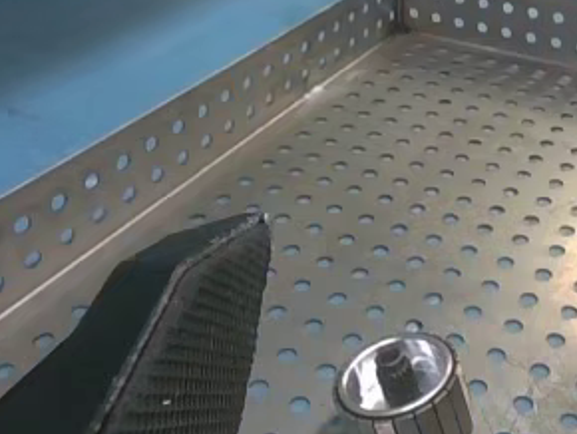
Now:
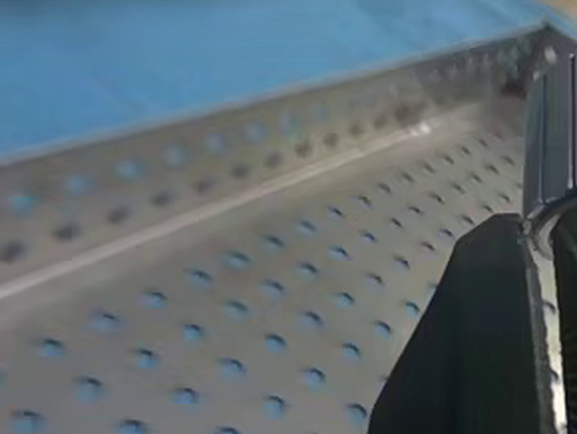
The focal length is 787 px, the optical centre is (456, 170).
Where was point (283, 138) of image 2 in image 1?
[181, 140]
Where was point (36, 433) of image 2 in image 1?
hidden
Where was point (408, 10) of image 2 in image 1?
out of view
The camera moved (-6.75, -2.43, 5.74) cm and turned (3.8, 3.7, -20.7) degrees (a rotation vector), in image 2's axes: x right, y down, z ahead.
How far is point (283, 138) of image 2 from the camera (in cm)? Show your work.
Same point in image 1: (181, 140)
Lens distortion: small
Without the rotation = (181, 140) rotated by (-3.8, -3.7, 20.7) degrees = (145, 85)
Shift in x = 145 − 283 = -138 px
Pixels from centre = 145 − 456 = -311 px
Depth = (focal length × move right − pixels from centre × move ahead) ÷ shift = (787 × (-6.75) − (-311) × 5.74) ÷ (-138) = (-5312.25 − (-1785.14)) ÷ (-138) = -3527.11 ÷ (-138) = 25.6 cm
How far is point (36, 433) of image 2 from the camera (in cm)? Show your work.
Same point in image 1: hidden, so can't triangulate
Estimated depth ≈ 15.9 cm
